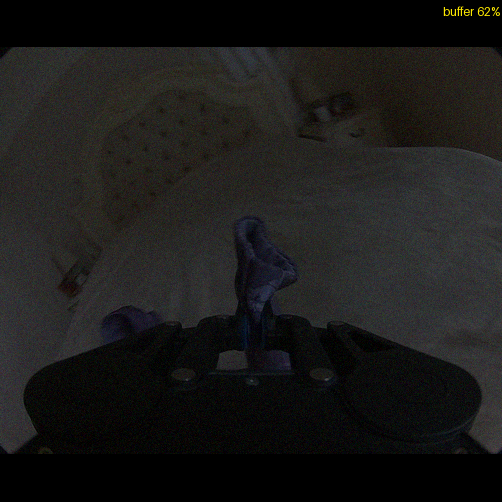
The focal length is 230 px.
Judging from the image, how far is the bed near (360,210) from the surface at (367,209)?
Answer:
1.8 centimetres
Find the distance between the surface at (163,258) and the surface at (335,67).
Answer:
155.1 centimetres
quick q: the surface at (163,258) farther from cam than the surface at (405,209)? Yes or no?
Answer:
yes
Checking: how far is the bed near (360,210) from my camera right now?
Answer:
42.3 centimetres
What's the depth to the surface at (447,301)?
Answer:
21.5 centimetres
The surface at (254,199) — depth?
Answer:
82.9 centimetres
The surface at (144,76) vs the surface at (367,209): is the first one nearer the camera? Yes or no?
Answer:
no
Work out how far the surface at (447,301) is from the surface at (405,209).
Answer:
18.8 centimetres
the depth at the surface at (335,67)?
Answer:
106.8 centimetres
